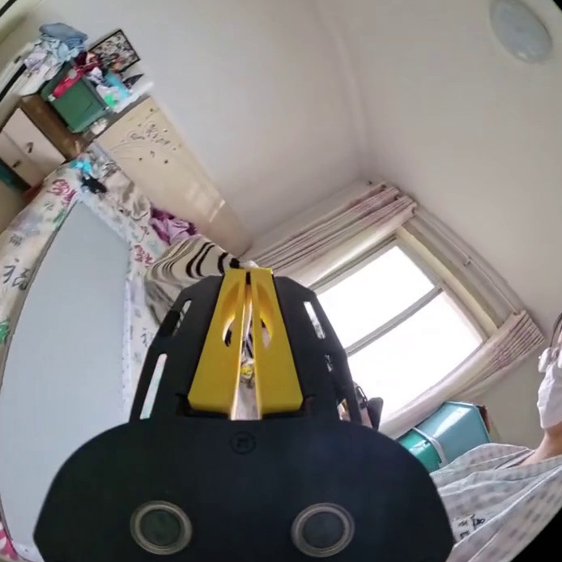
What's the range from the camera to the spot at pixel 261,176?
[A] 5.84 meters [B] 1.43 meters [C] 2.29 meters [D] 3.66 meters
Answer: C
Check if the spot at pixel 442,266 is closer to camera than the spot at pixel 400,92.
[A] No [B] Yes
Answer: A
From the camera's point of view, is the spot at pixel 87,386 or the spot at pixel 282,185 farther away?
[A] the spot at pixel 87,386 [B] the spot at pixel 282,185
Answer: B
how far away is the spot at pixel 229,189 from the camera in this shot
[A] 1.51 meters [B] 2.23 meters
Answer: B
